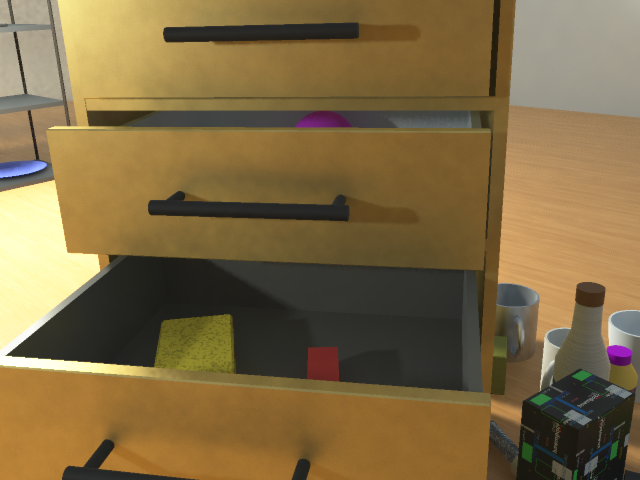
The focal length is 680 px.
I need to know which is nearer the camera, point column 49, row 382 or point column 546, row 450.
Point column 49, row 382
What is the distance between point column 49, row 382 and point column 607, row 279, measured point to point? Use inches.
About 45.9in
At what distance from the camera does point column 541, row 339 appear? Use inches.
About 43.5in
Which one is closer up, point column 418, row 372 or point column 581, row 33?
Point column 418, row 372
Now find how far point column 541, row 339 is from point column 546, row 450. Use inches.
About 18.6in
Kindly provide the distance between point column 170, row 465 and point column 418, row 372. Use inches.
About 9.4in
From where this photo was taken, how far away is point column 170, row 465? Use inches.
About 16.1in
